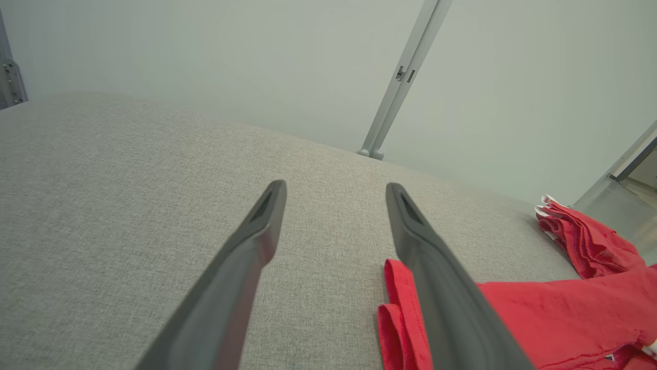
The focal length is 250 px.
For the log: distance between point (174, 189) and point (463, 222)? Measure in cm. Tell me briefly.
I get 36.2 cm.

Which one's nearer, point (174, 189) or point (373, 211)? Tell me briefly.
Point (174, 189), I think.

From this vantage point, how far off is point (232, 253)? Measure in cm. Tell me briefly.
It's about 7.0 cm away.

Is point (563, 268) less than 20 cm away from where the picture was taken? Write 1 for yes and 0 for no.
0

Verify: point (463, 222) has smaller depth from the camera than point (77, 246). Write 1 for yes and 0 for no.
0

